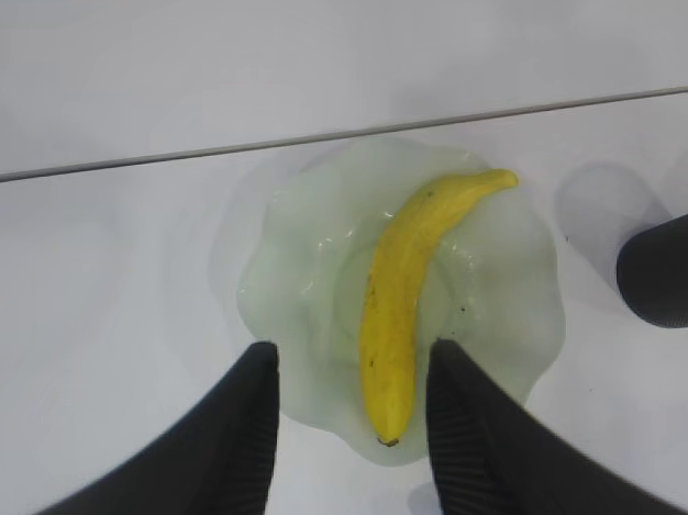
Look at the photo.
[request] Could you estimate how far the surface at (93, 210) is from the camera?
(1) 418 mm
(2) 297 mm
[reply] (1)
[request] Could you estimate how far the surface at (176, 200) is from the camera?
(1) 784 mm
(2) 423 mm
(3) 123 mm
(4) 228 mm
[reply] (2)
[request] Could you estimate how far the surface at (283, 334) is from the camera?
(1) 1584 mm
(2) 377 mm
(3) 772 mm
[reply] (2)
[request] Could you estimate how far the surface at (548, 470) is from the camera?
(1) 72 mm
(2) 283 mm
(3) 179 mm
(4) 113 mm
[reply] (1)
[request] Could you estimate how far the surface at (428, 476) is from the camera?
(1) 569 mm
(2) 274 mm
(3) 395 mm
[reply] (3)
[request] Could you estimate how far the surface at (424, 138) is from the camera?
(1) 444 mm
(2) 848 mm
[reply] (1)
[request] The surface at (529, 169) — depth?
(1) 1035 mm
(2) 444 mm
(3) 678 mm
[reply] (2)
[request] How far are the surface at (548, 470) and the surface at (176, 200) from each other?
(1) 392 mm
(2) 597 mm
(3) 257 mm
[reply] (1)
